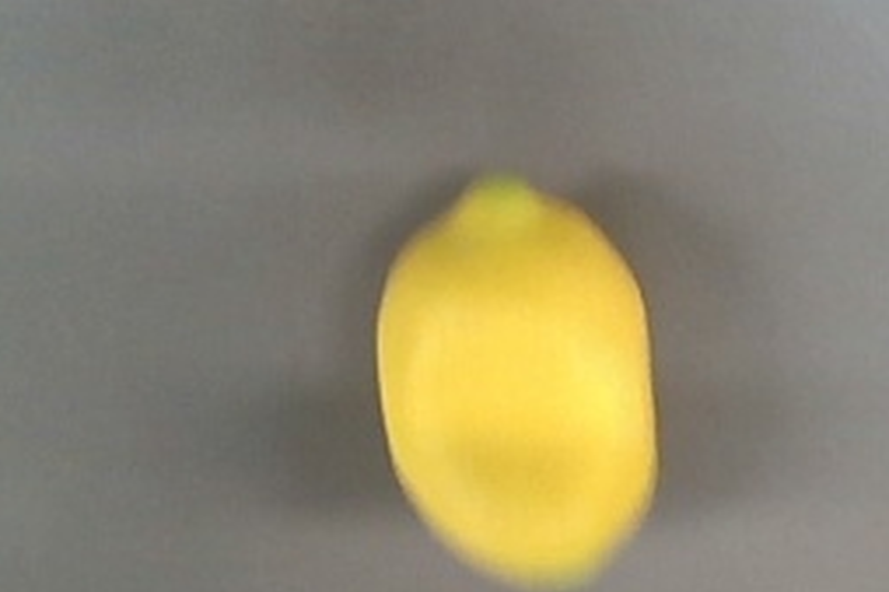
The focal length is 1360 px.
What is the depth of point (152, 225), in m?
0.324
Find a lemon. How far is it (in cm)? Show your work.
Location: (512, 320)
Endpoints: (501, 176), (529, 588)
Apparent size = √((529 − 501)² + (588 − 176)²) = 413 px
Real size ≈ 9.3 cm
Depth = focal length × real size / apparent size = 1360 × 9.3 / 413 = 30.6 cm
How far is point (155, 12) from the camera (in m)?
0.308
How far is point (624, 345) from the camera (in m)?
0.292
